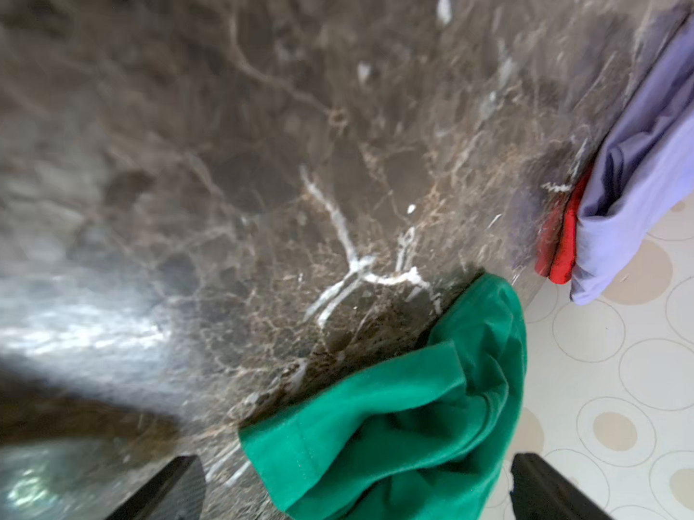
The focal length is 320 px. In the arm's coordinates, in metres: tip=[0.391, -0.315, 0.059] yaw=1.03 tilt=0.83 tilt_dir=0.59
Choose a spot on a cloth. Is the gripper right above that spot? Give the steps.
Cloth: at (379, 462)
Where the gripper would land: (274, 376)
Offset right in the picture ≈ 0.022 m
Offset up in the picture ≈ -0.060 m
Picture right, in the arm's axes = (cos(yaw), sin(yaw)) = (cos(1.03), sin(1.03)) = (0.515, 0.857)
Picture up, in the arm's axes = (-sin(yaw), cos(yaw)) = (-0.857, 0.515)
Move = offset right × picture right + offset up × picture up = 0.022 × (0.515, 0.857) + (-0.060) × (-0.857, 0.515) = (0.063, -0.012) m
New position = tip + move = (0.391, -0.315) + (0.063, -0.012) = (0.454, -0.327) m
Distance to move = √(0.063² + (-0.012)²) = 0.064 m
Lined up (within 0.02 m)? 0.064 ≥ 0.02, so no
